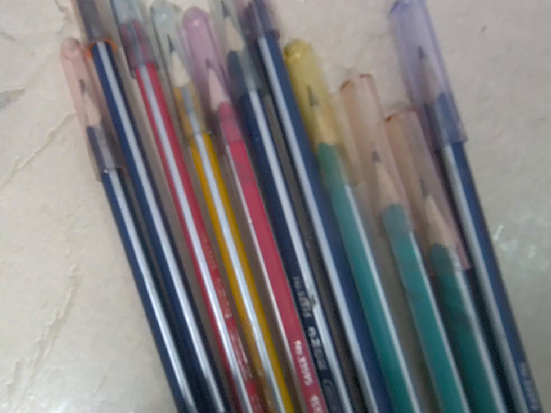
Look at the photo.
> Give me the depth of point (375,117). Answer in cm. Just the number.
12.7
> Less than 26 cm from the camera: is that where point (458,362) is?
Yes.
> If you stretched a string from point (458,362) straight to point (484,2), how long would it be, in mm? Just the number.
109
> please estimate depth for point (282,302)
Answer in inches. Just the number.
4.5
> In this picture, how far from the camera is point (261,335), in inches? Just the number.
4.5
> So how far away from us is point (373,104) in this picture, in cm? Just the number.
12.8
